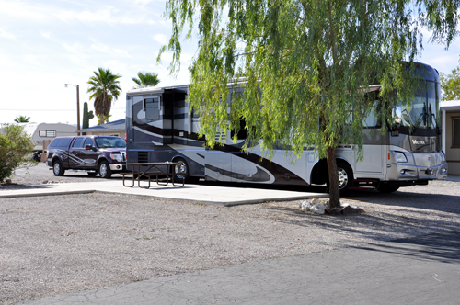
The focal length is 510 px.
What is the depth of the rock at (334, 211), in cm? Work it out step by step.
Edge pixels: (325, 211), (341, 211)
Actual size ≈ 35.1 cm
Size in the image = 341 - 325 = 16 px
Depth = focal length · actual size / size in the image = 510 · 35.1 / 16 = 1118.8 cm
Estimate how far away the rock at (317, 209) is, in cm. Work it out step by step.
Edge pixels: (310, 208), (325, 208)
Actual size ≈ 33.4 cm
Size in the image = 325 - 310 = 15 px
Depth = focal length · actual size / size in the image = 510 · 33.4 / 15 = 1135.6 cm
